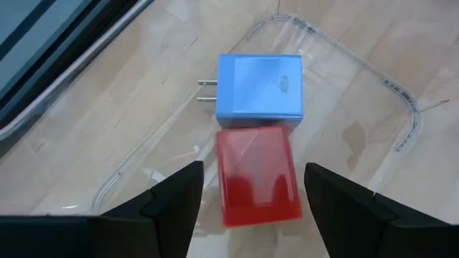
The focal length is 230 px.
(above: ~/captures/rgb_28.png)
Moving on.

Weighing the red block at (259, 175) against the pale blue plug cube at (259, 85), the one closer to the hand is the red block.
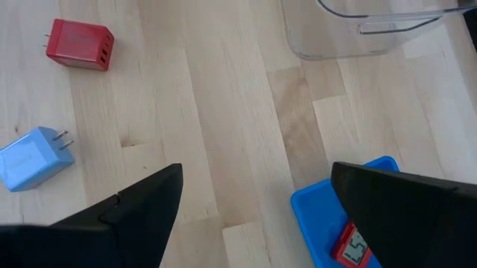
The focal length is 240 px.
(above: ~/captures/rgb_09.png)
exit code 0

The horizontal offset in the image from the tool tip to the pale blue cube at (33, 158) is 0.220m to the left.
